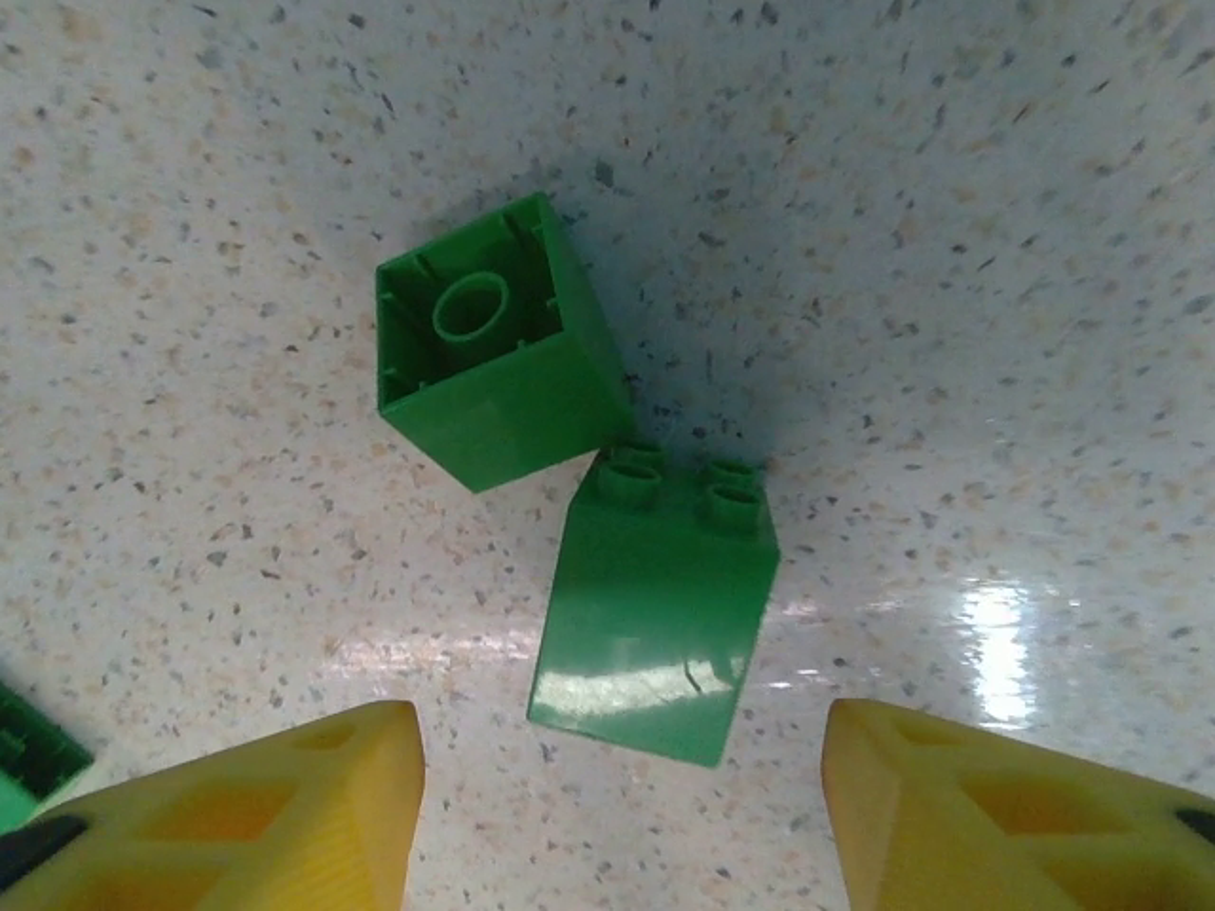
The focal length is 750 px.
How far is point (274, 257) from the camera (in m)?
0.136
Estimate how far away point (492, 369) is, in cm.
10.4
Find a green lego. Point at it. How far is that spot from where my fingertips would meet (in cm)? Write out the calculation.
Where the fingertips would meet: at (621, 739), depth ≈ 9.3 cm
Green lego: at (500, 361), depth ≈ 10.4 cm
Forward = object depth − fingertip depth = 10.4 − 9.3 = 1.1 cm
Right of the fingertips ≈ -1.7 cm
Down from the fingertips ≈ -4.9 cm
Total distance = √(forward² + right² + down²) = √(1.1² + (-1.7)² + (-4.9)²) = 5.3 cm
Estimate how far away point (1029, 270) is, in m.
0.121
